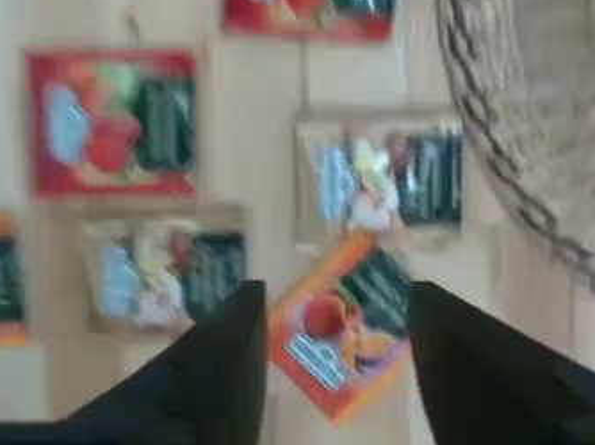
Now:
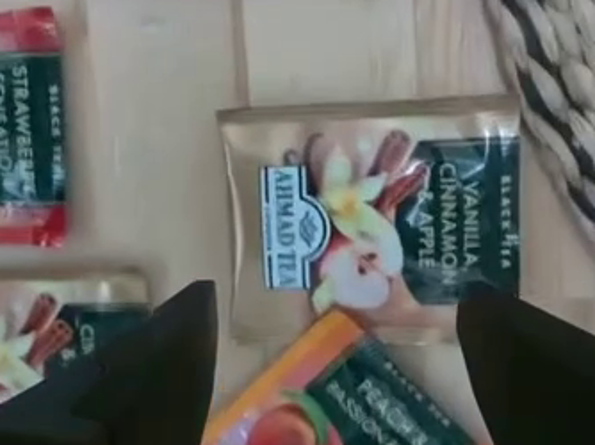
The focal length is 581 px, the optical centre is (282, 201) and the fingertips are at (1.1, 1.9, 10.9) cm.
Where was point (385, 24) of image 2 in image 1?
[390, 66]
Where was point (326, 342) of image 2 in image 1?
[354, 252]
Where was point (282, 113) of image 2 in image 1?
[330, 118]
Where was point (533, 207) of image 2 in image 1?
[469, 171]
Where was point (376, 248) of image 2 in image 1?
[383, 195]
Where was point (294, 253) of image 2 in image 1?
[337, 198]
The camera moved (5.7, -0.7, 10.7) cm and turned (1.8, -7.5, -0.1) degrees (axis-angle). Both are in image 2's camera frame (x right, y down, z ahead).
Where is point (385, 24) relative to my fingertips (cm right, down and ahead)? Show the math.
Match in image 1: (390, 66)
Lens distortion: small
Corrected for the turn = (390, 66) rotated by (-1.8, 7.5, 0.1) degrees = (470, 81)
Shift in x = 470 - 385 = 85 px
Pixels from centre = 470 - 282 = 188 px
Depth = (focal length × move right - pixels from centre × move ahead) / shift = (581 × 5.7 - 188 × 10.7) / 85 = (3311.7 - 2011.6) / 85 = 1300.1 / 85 = 15.3 cm
Right of the camera = (x - centre x) × depth / focal length = (385 - 282) × 15.3 / 581 = 2.7 cm
Down from the camera = (y - centre y) × depth / focal length = (24 - 201) × 15.3 / 581 = -4.7 cm
From the fingertips = (right, down, depth) - fingertips = (2.7, -4.7, 15.3) - (1.1, 1.9, 10.9) = (1.6, -6.6, 4.4) cm
Would the fingertips close on that exact spot? no
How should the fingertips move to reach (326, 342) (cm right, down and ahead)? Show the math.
Match in image 1: (354, 252)
Lens distortion: small
Corrected for the turn = (354, 252) rotated by (-1.8, 7.5, 0.1) degrees = (433, 272)
Shift in x = 433 - 326 = 107 px
Pixels from centre = 433 - 282 = 151 px
Depth = (focal length × move right - pixels from centre × move ahead) / shift = (581 × 5.7 - 151 × 10.7) / 107 = (3311.7 - 1615.7) / 107 = 1696 / 107 = 15.9 cm
Right of the camera = (x - centre x) × depth / focal length = (326 - 282) × 15.9 / 581 = 1.2 cm
Down from the camera = (y - centre y) × depth / focal length = (342 - 201) × 15.9 / 581 = 3.9 cm
From the fingertips = (right, down, depth) - fingertips = (1.2, 3.9, 15.9) - (1.1, 1.9, 10.9) = (0.1, 2.0, 5.0) cm
Would the fingertips close on that exact spot? no
